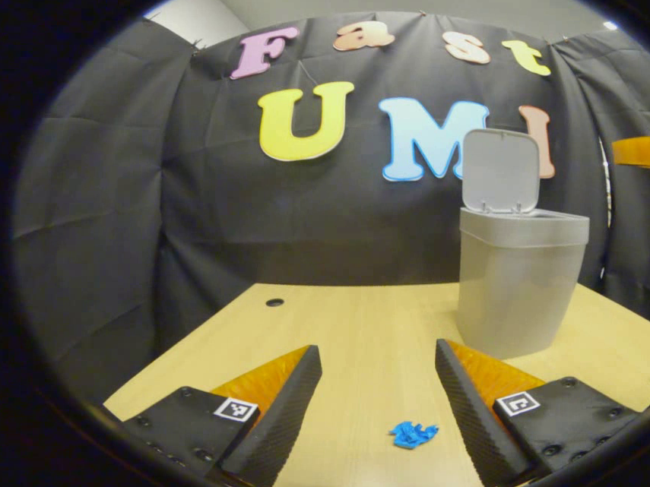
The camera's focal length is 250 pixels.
Find the depth of the grey desktop bin near [522, 279]. (Unit: cm)
Roughly 28.7 centimetres.

Can you tell how far the surface at [183, 298] is from the camera? (Unit: cm)
Roughly 101.2 centimetres.

distance from camera to the wooden table near [358, 325]? (Unit: cm)
Roughly 56.7 centimetres.

depth from camera for the surface at [211, 238]
(Unit: cm)
Roughly 94.9 centimetres.

Which is farther out, the surface at [330, 279] or the surface at [420, 157]?
The surface at [330, 279].

